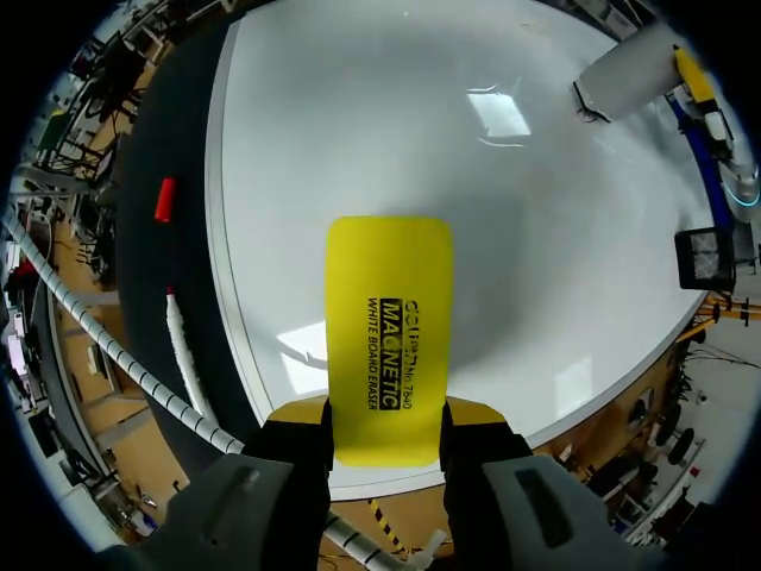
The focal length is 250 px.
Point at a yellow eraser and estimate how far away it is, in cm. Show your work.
Pixel: (389, 264)
Opposite edges: (327, 341), (448, 341)
Size in the image = 448 - 327 = 121 px
True size: about 4.3 cm
Distance = focal length * true size / size in the image = 250 * 4.3 / 121 = 8.9 cm
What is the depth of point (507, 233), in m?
0.146
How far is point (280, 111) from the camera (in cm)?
14.3
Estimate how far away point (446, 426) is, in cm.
8.0
